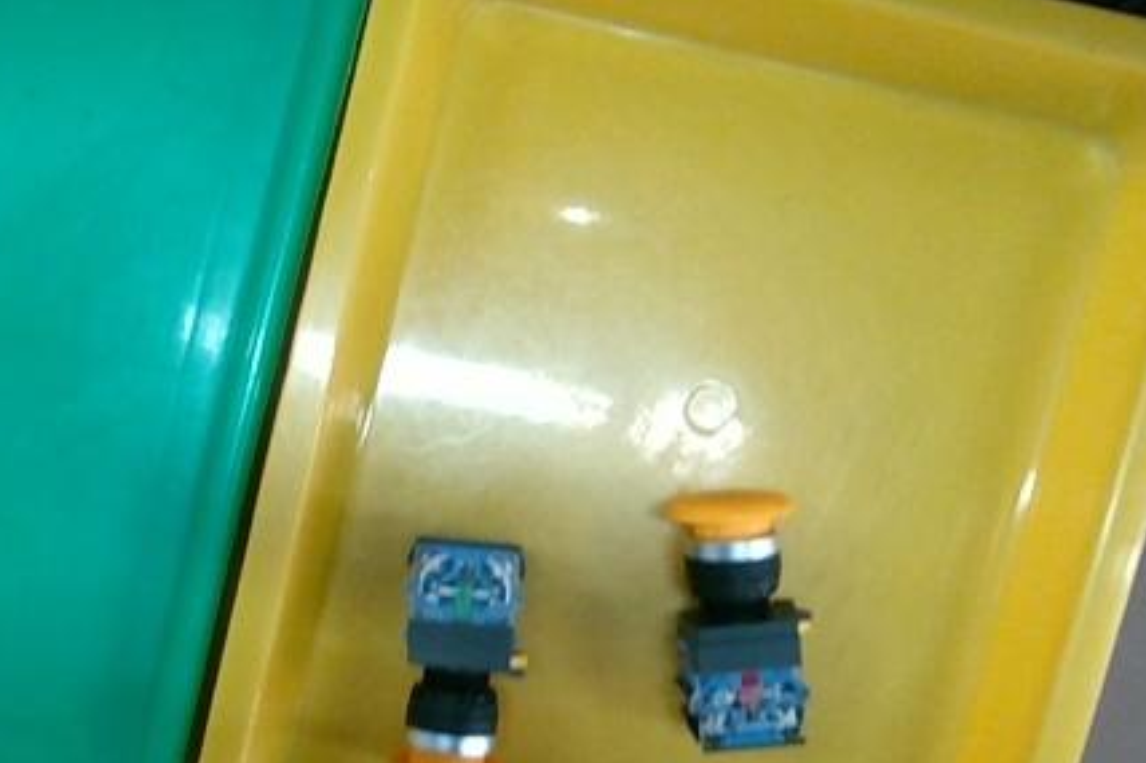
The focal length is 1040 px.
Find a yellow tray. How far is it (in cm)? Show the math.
Location: (700, 204)
Opposite edges: (286, 380), (1130, 580)
Size in pixels = √((1130 - 286)² + (580 - 380)²) = 867 px
Actual size ≈ 26.9 cm
Distance = focal length · actual size / size in pixels = 1040 · 26.9 / 867 = 32.3 cm
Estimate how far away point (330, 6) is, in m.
0.316
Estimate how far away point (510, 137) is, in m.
0.336
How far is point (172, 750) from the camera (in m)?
0.331
